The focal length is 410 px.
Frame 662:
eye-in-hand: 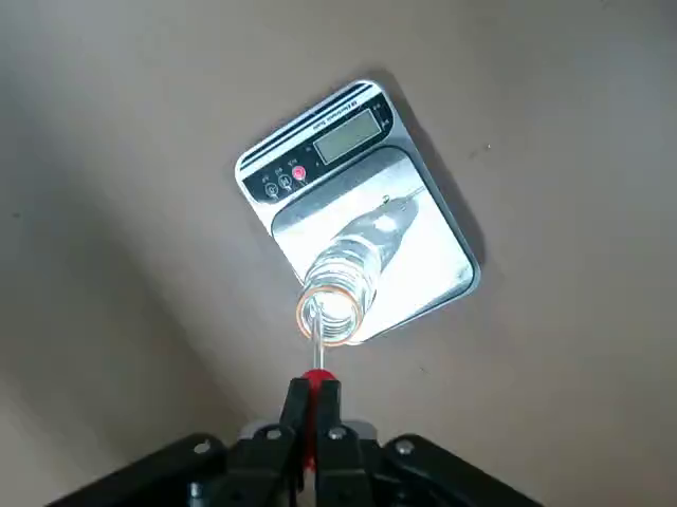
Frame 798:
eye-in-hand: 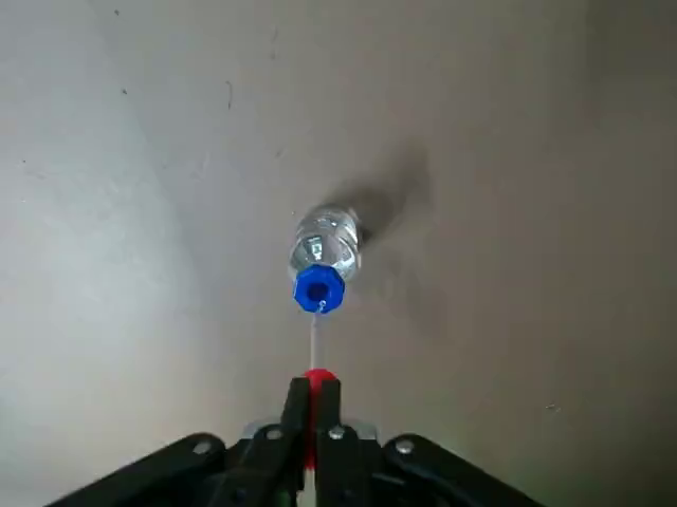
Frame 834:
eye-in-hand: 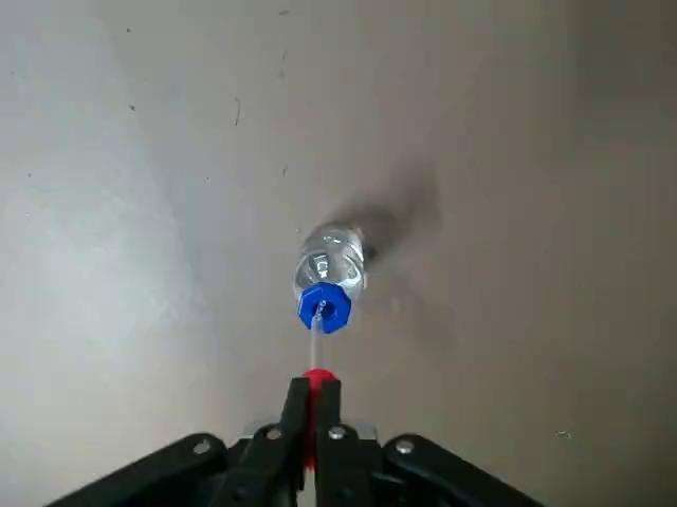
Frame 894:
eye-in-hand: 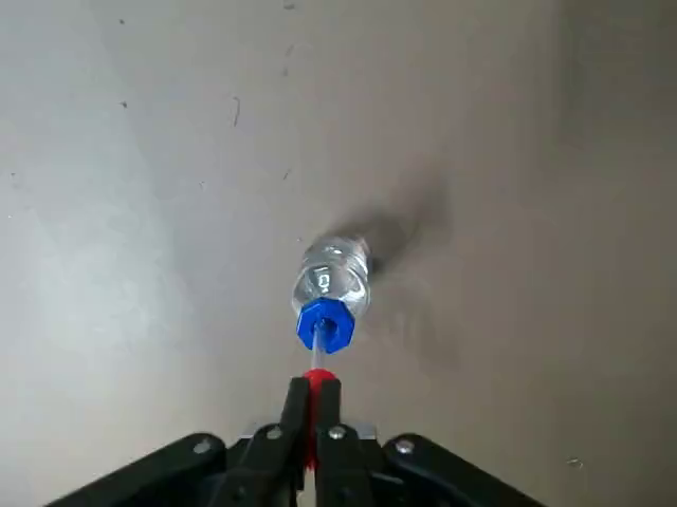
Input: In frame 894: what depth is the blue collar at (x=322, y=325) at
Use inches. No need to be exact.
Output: 10 in, roughly.
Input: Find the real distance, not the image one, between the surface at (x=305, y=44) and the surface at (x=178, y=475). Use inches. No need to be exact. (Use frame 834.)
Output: roughly 12 in
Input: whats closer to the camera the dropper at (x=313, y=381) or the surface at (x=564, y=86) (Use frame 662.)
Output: The dropper at (x=313, y=381), it seems.
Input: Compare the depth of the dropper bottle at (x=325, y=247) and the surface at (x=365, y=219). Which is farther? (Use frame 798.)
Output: The surface at (x=365, y=219) sits farther back.
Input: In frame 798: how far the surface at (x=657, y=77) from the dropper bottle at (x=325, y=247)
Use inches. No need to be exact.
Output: Roughly 12 in.
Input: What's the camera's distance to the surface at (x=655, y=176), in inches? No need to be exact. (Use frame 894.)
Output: Maybe 12 in.
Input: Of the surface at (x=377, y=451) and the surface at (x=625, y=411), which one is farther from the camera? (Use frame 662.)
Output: The surface at (x=625, y=411) sits farther back.
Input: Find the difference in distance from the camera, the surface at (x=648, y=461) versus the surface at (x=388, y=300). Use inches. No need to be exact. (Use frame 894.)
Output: 2 in more distance.
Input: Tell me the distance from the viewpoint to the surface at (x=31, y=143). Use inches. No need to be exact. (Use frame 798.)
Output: 14 in or so.
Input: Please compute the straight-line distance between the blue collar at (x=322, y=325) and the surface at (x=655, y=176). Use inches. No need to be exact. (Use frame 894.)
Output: Roughly 11 in.
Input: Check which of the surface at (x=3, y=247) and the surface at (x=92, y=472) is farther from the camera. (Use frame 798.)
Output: The surface at (x=92, y=472), I'd say.
